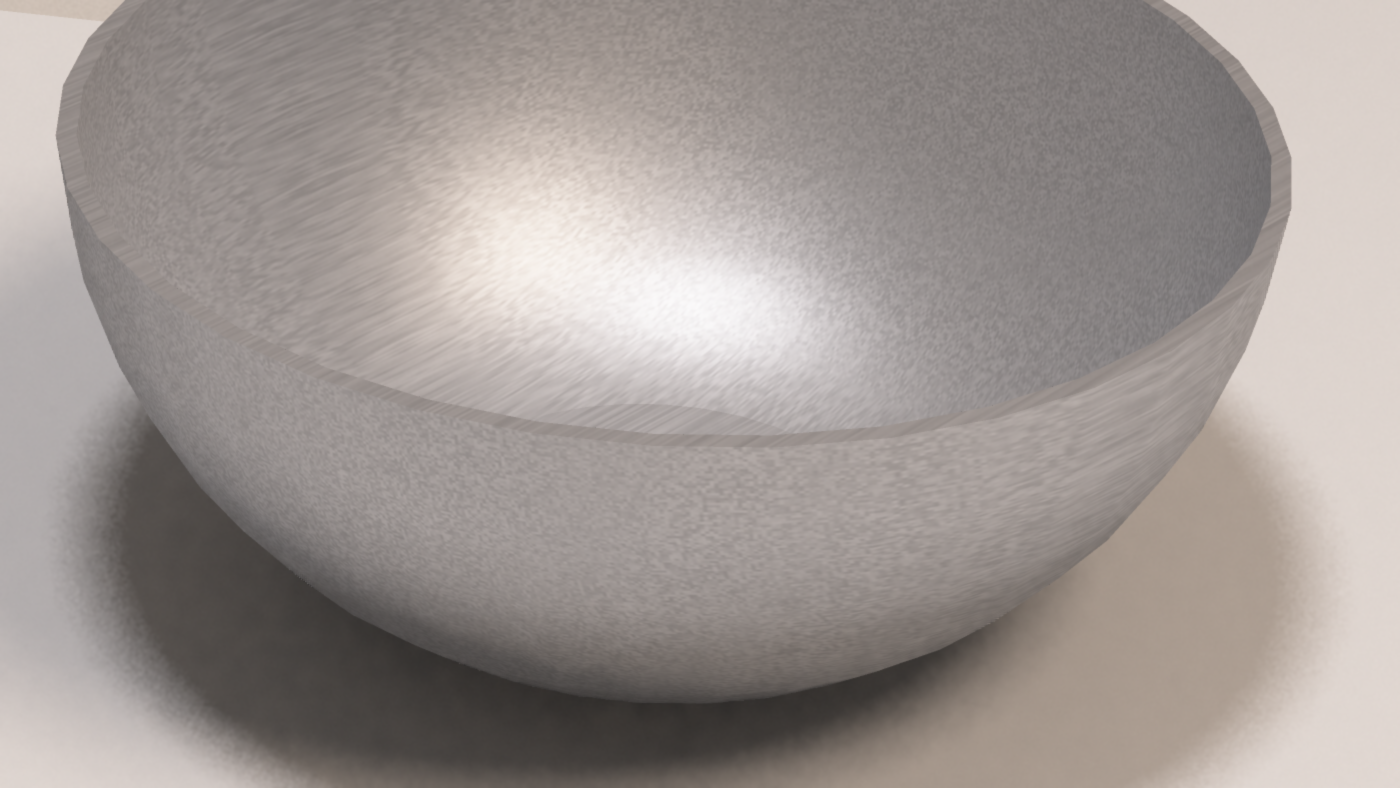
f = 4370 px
Query: Does the spot at pixel 450,514 appear deeper in the image than the bowl at pixel 673,302? Answer yes or no.
Result: no
Query: What distance separates the spot at pixel 450,514 from the spot at pixel 902,220 (millimetres)?
Result: 161
Query: Which object lies further away from the lens, the spot at pixel 270,690 or the spot at pixel 1268,317?
Result: spot at pixel 1268,317
Query: Now find how far the bowl at pixel 673,302 is from the spot at pixel 270,690. In millimetres, please.
Result: 115
Query: Give the depth of the spot at pixel 896,249 relative to the camera. In millimetres, please.
Result: 721
Query: The spot at pixel 846,419: less than 1000 millimetres from camera? Answer yes or no.
Result: yes
